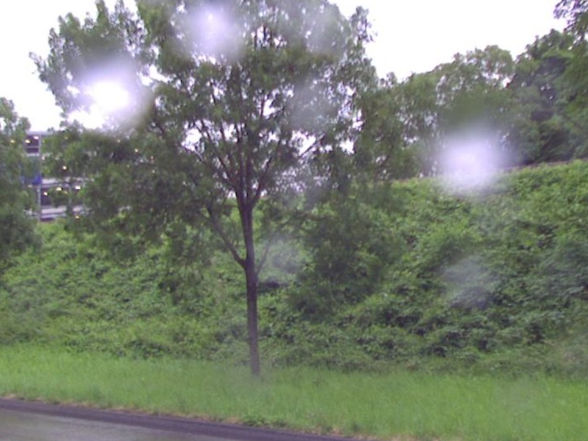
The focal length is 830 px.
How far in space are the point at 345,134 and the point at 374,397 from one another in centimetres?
481

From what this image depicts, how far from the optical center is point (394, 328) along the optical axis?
21.2 meters

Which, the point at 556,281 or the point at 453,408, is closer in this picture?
the point at 453,408

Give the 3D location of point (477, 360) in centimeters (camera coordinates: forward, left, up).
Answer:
(1731, -379, -284)

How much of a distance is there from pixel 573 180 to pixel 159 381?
13.9m

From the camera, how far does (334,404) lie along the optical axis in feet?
42.3

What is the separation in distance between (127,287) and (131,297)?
1.35 meters

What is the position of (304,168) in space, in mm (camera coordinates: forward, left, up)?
(15068, -163, 889)

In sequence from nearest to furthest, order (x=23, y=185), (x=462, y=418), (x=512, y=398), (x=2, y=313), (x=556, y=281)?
1. (x=462, y=418)
2. (x=512, y=398)
3. (x=556, y=281)
4. (x=23, y=185)
5. (x=2, y=313)

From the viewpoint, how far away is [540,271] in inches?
830

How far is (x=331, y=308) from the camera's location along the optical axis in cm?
1579

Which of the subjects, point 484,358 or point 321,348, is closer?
point 484,358

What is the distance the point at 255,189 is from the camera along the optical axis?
1861 centimetres

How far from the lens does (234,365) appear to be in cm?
2054

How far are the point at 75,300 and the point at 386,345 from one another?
15348mm

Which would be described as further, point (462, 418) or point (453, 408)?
point (453, 408)

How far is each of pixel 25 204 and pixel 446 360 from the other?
50.3 feet

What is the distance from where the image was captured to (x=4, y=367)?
21663 mm

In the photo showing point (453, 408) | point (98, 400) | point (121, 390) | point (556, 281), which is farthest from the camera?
point (556, 281)

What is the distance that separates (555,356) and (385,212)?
4.68 metres

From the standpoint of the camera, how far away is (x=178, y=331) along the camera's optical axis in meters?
24.1

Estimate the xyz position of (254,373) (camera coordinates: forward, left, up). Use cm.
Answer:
(1724, 83, -312)

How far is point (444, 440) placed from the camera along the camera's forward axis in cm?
1045
